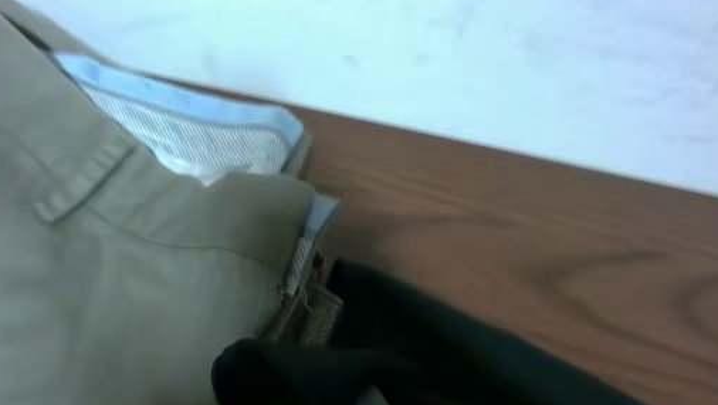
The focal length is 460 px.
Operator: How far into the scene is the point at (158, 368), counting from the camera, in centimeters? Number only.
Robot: 14.0
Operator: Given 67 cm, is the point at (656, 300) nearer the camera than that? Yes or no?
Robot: Yes.
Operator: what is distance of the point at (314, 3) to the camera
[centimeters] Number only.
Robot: 26.4
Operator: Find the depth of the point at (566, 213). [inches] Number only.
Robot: 12.5
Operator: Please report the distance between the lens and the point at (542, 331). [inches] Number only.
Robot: 10.1
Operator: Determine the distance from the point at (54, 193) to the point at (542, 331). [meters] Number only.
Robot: 0.250
